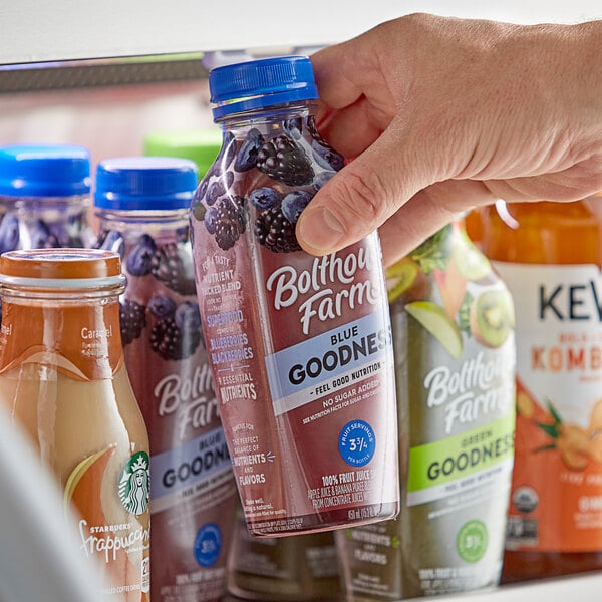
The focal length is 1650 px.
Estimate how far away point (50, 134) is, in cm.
85.5
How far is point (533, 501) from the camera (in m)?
0.753
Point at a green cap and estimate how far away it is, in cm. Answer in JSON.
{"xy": [186, 145], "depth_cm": 75.7}
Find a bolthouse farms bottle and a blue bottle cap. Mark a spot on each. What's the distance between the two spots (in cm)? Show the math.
Bolthouse farms bottle: pixel (291, 314), depth ≈ 60.6 cm
Blue bottle cap: pixel (261, 84), depth ≈ 61.2 cm
Difference in the image plane ≈ 8.6 cm
Depth difference = 61.2 − 60.6 = 0.6 cm
Straight-line distance = √(difference in the image plane² + depth difference²) = √(8.6² + 0.6²) = 8.6 cm
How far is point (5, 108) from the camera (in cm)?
82.7
